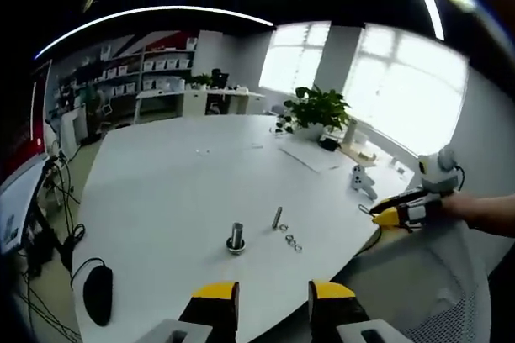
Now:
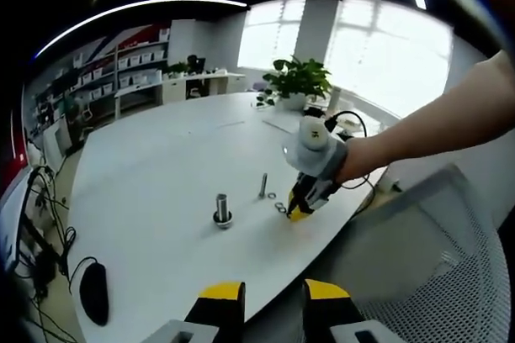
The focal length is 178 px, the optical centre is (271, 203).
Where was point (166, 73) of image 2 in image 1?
[189, 83]
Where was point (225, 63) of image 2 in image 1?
[247, 81]
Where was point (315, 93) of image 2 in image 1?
[333, 124]
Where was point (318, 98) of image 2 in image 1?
[335, 129]
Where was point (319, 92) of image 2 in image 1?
[336, 123]
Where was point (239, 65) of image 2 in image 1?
[260, 85]
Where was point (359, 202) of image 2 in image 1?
[365, 239]
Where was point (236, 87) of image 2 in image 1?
[255, 107]
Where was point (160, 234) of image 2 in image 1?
[172, 251]
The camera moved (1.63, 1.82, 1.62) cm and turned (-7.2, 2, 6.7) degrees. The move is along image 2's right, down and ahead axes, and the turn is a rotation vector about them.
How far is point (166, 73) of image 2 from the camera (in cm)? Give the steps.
Same point in image 1: (189, 83)
Lens distortion: too large to triangulate
Depth ≈ 227.1 cm
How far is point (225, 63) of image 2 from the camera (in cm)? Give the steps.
Same point in image 1: (247, 81)
Lens distortion: too large to triangulate
Depth ≈ 348.6 cm
